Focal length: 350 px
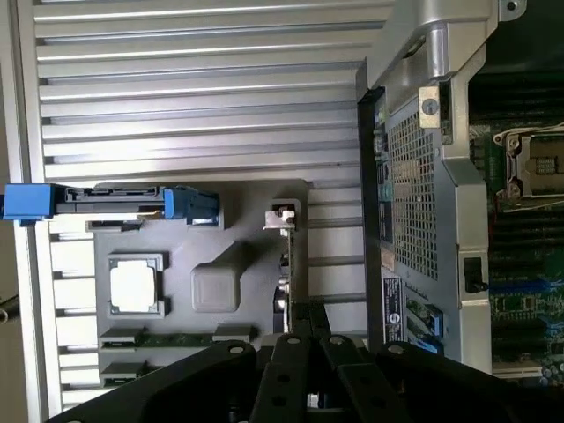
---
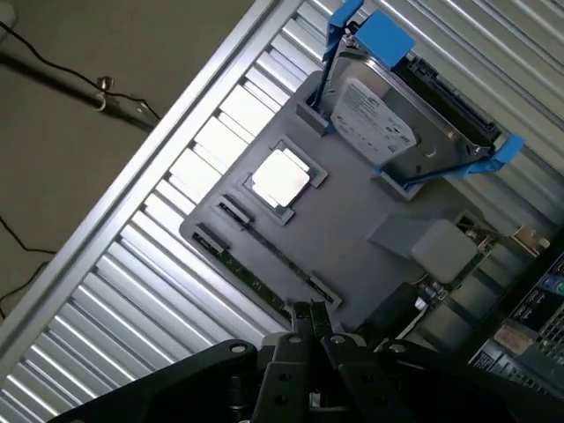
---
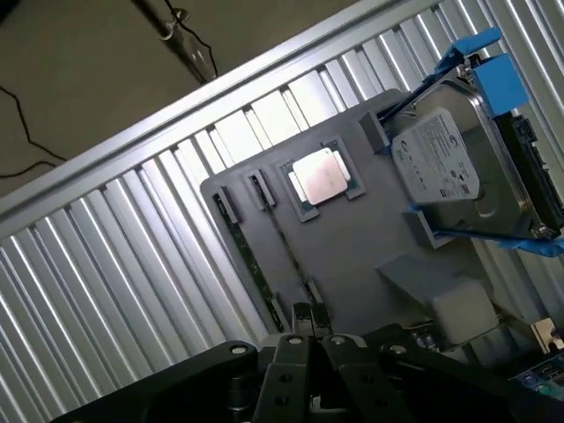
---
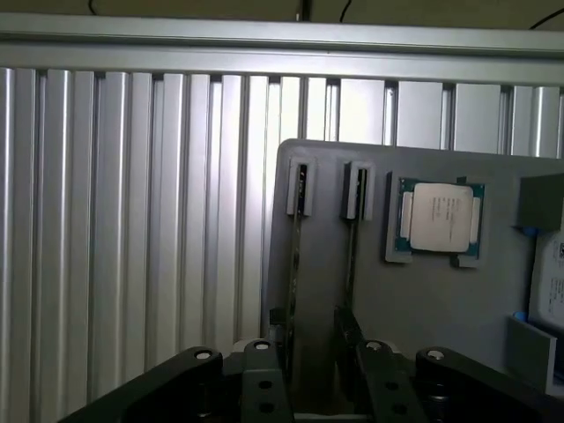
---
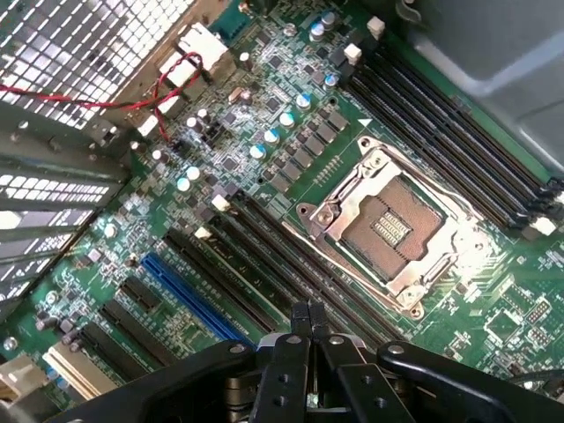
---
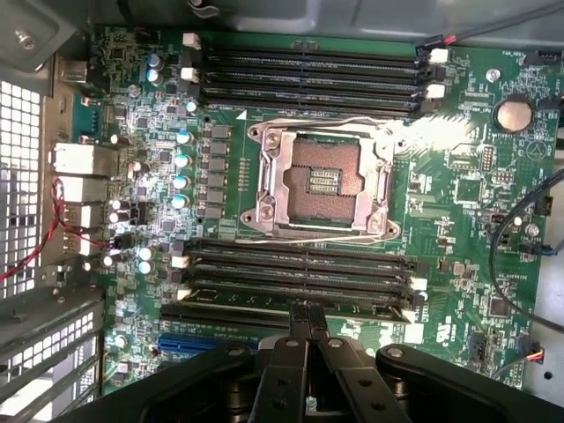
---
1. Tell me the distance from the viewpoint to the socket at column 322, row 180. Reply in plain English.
Along the camera's viewing axis, the socket at column 322, row 180 is 22.1 cm out.
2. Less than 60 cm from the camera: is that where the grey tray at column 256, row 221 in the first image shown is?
yes
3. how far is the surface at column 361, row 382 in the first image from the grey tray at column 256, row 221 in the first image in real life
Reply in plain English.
The vector from the grey tray at column 256, row 221 in the first image to the surface at column 361, row 382 in the first image has a length of 27.4 cm.
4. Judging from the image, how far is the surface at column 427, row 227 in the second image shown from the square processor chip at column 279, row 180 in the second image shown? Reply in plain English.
The segment joining the surface at column 427, row 227 in the second image shown and the square processor chip at column 279, row 180 in the second image shown has a length of 15.1 cm.
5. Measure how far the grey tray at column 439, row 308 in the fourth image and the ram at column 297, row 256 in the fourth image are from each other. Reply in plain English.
The direct distance between the grey tray at column 439, row 308 in the fourth image and the ram at column 297, row 256 in the fourth image works out to 10.3 cm.
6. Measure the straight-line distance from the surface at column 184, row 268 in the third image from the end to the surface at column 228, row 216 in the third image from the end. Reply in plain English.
The vector from the surface at column 184, row 268 in the third image from the end to the surface at column 228, row 216 in the third image from the end has a length of 4.7 cm.
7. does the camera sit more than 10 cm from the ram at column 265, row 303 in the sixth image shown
yes
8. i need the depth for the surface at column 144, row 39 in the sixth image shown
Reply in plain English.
The estimated depth of the surface at column 144, row 39 in the sixth image shown from the camera is 22.4 cm.
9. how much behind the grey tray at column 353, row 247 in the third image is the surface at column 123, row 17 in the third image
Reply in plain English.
Taking the grey tray at column 353, row 247 in the third image as the reference, the surface at column 123, row 17 in the third image is farther away by 80.6 cm.
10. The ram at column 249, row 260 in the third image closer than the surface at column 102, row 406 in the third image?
no
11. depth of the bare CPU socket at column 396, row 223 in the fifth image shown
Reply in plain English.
From the lens, the bare CPU socket at column 396, row 223 in the fifth image shown is about 21.1 cm away.
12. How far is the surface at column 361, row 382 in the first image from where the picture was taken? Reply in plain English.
The estimated depth of the surface at column 361, row 382 in the first image from the camera is 8.3 cm.
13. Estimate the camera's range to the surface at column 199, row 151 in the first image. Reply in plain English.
The z-distance from the camera to the surface at column 199, row 151 in the first image is 35.4 cm.
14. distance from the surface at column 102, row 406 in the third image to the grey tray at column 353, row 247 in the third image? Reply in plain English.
The distance separating the surface at column 102, row 406 in the third image and the grey tray at column 353, row 247 in the third image is roughly 27.0 cm.
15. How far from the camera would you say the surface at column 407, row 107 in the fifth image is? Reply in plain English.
The distance from the camera to the surface at column 407, row 107 in the fifth image is 20.7 cm.
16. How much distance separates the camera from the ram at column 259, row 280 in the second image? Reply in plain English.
Measured from the camera, the ram at column 259, row 280 in the second image is 33.3 cm away.
